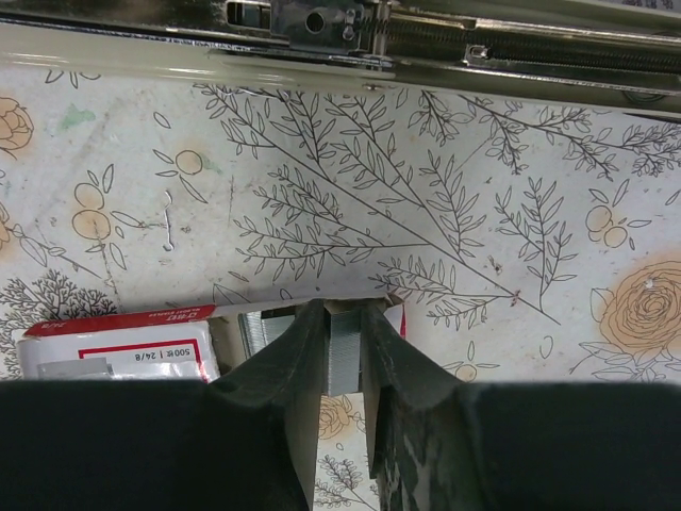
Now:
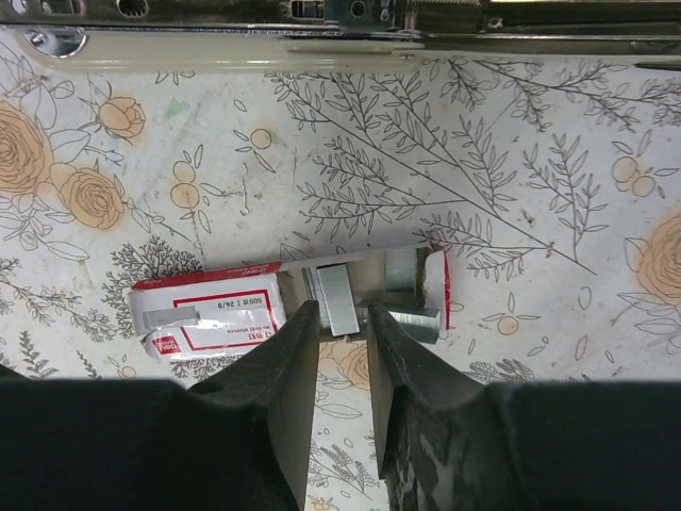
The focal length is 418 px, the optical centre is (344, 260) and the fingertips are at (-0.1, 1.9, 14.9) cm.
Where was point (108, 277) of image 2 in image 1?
out of view
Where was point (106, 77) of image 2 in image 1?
out of view
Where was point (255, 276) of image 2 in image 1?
[183, 323]
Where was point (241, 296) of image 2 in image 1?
[164, 346]
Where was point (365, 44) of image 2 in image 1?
[323, 67]
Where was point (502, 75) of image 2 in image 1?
[479, 107]
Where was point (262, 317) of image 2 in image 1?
[190, 372]
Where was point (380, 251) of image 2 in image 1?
[331, 296]
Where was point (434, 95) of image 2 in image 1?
[401, 125]
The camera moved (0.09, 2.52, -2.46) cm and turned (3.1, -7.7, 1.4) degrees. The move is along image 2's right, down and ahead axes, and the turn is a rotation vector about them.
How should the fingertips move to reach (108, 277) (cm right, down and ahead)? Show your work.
Same point in image 1: out of view, so can't triangulate
Depth ~ 19.4 cm
Right of the camera = (x - centre x) * depth / focal length = (108 - 344) * 19.4 / 418 = -11.0 cm
Down from the camera = (y - centre y) * depth / focal length = (277 - 260) * 19.4 / 418 = 0.8 cm
From the fingertips = (right, down, depth) - fingertips = (-11.0, 0.8, 19.4) - (-0.1, 1.9, 14.9) = (-10.9, -1.1, 4.5) cm
Would closing now pinch that exact spot? no
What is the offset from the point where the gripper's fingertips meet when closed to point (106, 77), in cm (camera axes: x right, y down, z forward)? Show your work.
Same point in image 1: out of view, so can't triangulate
Depth ~ 16.2 cm
Right of the camera = (x - centre x) * depth / focal length = (106 - 344) * 16.2 / 418 = -9.2 cm
Down from the camera = (y - centre y) * depth / focal length = (77 - 260) * 16.2 / 418 = -7.1 cm
From the fingertips = (right, down, depth) - fingertips = (-9.2, -7.1, 16.2) - (-0.1, 1.9, 14.9) = (-9.1, -9.0, 1.3) cm
Would closing now pinch that exact spot? no
